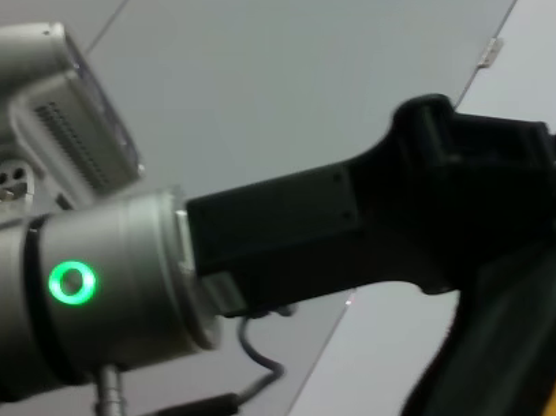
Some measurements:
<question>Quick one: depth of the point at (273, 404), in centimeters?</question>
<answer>81.3cm</answer>
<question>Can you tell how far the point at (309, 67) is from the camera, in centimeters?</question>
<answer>81.5cm</answer>
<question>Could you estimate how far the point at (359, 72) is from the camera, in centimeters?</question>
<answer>85.2cm</answer>
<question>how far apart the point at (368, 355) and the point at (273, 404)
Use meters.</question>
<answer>0.104m</answer>
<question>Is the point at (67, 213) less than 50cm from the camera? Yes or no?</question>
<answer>yes</answer>
